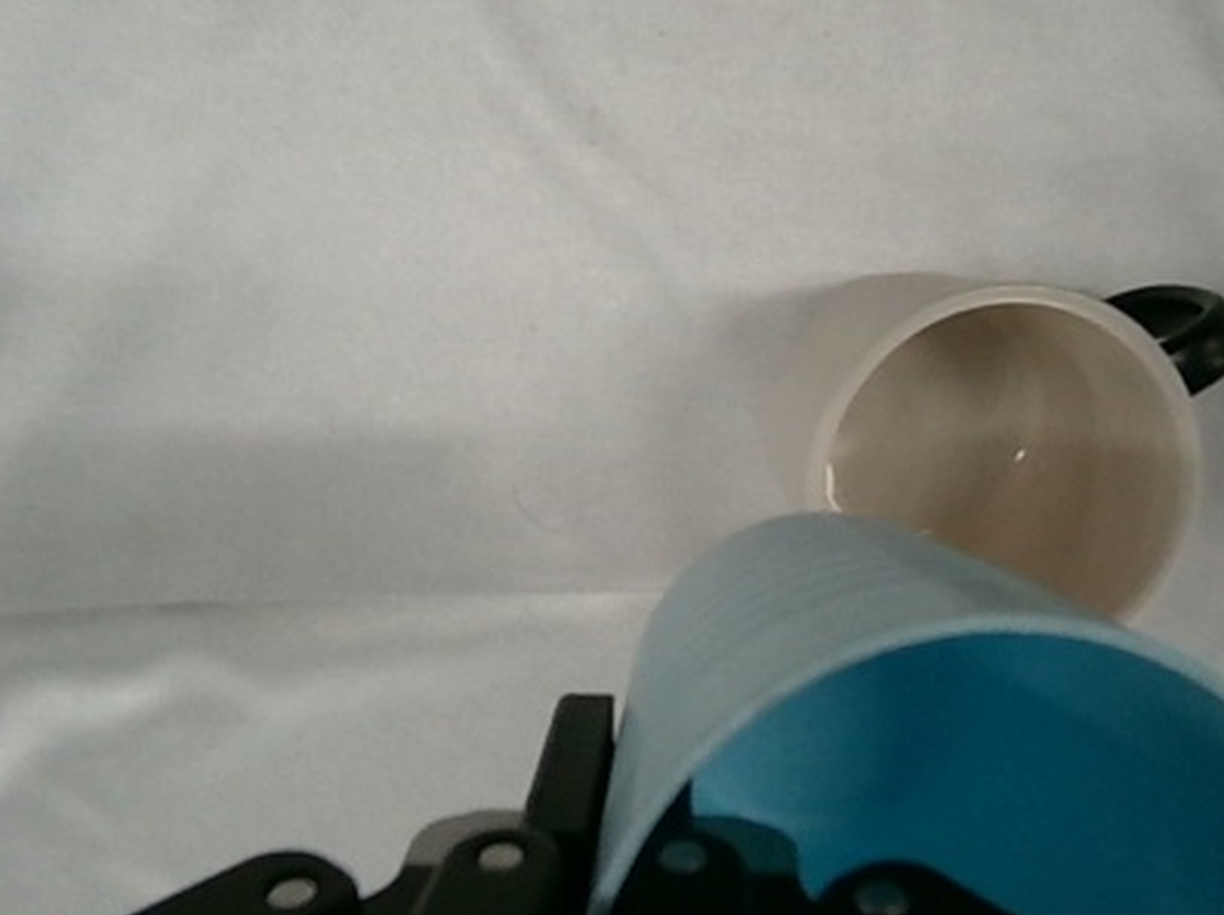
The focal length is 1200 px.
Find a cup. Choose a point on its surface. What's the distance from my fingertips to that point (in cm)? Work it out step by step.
Where the fingertips would meet: pixel (622, 800), depth: about 16.4 cm
Cup: pixel (1012, 420), depth: about 35.5 cm
Forward = object depth - fingertip depth = 35.5 - 16.4 = 19.1 cm
Right of the fingertips: about 10.4 cm
Down from the fingertips: about -4.1 cm
Total distance = sqrt(forward^2 + right^2 + down^2) = sqrt(19.1^2 + 10.4^2 + (-4.1)^2) = 22.1 cm
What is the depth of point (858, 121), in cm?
34.6
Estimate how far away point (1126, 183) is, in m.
0.357
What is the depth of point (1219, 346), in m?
0.298
